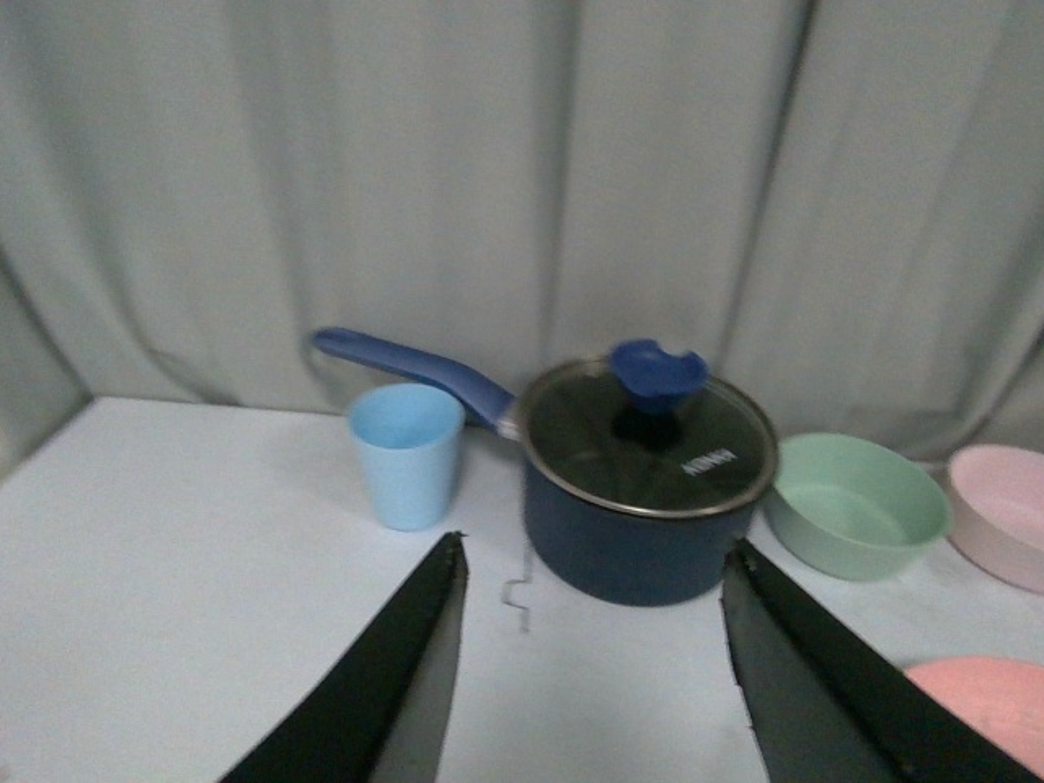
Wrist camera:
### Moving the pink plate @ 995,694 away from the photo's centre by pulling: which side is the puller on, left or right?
Right

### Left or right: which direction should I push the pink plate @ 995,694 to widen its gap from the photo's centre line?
Right

